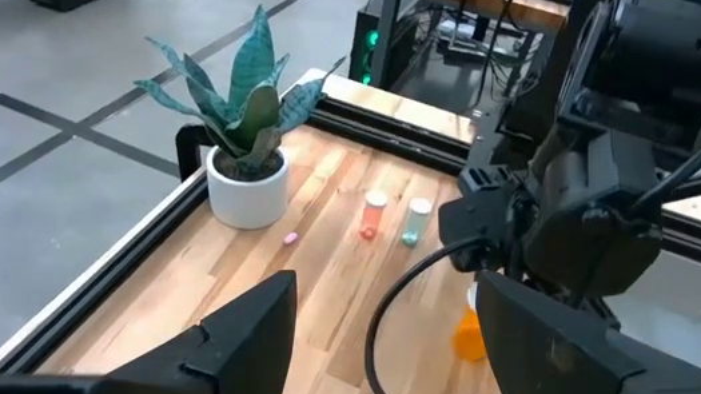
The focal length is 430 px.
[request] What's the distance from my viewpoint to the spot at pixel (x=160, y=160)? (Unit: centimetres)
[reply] It's 190.2 cm away.
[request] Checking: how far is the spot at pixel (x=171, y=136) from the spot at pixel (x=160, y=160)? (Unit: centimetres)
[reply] I'd say 18.1 cm.
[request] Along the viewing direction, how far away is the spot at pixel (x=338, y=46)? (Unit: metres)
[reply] Close to 2.993 m.
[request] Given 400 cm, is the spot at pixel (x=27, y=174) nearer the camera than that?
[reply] yes
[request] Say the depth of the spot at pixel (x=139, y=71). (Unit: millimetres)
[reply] It's roughly 2425 mm from the lens.
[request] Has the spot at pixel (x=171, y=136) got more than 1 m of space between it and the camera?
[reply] yes
